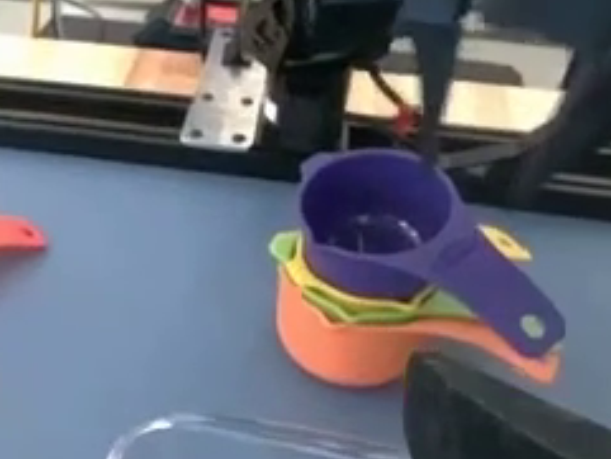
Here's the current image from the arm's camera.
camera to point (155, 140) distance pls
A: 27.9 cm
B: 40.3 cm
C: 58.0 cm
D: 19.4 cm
C
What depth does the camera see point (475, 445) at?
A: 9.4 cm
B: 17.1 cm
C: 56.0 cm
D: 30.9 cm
A
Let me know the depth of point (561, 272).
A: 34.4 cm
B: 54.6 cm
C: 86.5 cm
B
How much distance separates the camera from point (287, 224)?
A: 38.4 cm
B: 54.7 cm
B
